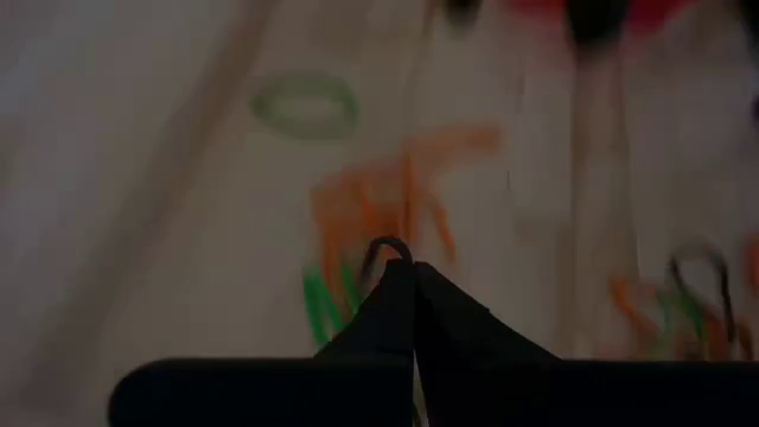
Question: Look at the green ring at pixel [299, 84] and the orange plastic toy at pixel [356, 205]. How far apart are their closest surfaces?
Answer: 2.4 cm

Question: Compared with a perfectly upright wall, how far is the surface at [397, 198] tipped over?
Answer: 88°

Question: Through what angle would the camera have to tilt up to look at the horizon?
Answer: 63°

